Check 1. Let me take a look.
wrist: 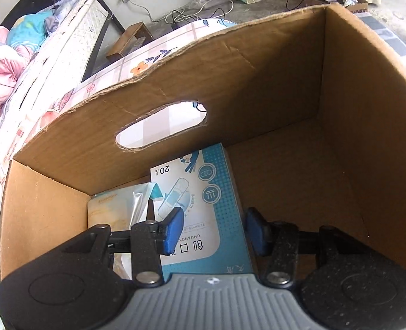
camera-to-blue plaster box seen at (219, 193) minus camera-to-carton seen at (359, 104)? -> 0.051 m.
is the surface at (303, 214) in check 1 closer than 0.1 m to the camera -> No.
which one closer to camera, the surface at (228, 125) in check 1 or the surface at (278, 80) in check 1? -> The surface at (278, 80) in check 1.
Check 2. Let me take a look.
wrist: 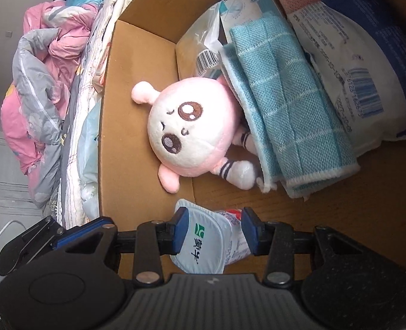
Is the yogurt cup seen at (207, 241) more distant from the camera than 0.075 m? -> Yes.
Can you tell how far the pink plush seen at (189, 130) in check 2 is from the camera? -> 0.184 m.
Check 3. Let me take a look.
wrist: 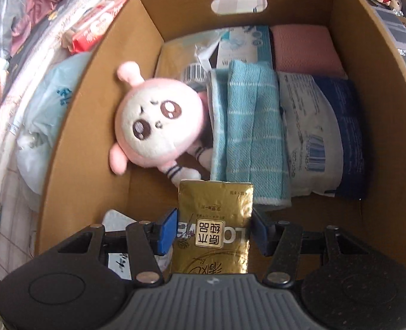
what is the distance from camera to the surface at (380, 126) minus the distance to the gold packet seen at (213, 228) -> 0.036 m.
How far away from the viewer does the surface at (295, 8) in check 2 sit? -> 0.151 m.
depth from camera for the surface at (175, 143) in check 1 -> 0.177 m.
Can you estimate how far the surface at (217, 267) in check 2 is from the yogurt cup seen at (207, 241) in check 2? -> 0.019 m.
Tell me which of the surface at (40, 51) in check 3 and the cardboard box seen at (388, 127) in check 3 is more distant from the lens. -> The surface at (40, 51) in check 3.
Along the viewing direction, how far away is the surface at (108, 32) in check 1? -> 1.336 m.
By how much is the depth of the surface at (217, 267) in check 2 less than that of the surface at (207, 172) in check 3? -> 0.100 m.
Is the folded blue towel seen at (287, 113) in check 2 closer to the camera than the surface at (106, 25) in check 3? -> Yes.
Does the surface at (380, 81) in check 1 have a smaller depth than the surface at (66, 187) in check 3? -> Yes.
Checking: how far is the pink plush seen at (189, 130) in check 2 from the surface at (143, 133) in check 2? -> 0.072 m.
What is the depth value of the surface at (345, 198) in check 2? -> 0.141 m.
